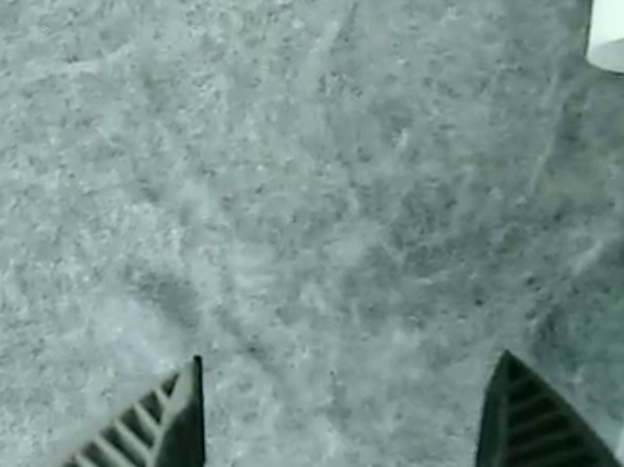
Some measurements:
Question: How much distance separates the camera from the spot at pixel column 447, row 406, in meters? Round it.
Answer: 0.17 meters

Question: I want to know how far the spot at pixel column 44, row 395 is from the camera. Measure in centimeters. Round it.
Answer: 18 centimeters

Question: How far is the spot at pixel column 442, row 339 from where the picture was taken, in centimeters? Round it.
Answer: 17 centimeters

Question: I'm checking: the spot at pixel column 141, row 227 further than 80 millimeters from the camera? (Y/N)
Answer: Y

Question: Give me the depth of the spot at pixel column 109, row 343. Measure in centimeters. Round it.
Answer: 18 centimeters

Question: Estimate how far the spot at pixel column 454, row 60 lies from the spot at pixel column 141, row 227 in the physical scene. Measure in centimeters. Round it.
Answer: 8 centimeters

